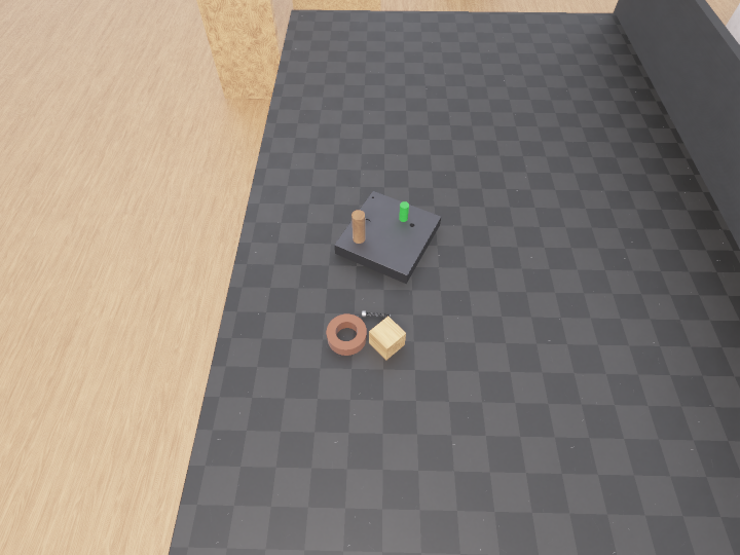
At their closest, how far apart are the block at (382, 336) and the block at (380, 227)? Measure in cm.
8.5 cm.
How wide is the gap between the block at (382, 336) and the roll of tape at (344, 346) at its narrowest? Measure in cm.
0.5 cm.
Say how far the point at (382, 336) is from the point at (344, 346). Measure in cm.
5.7 cm.
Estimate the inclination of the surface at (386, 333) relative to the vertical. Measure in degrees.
90 degrees.
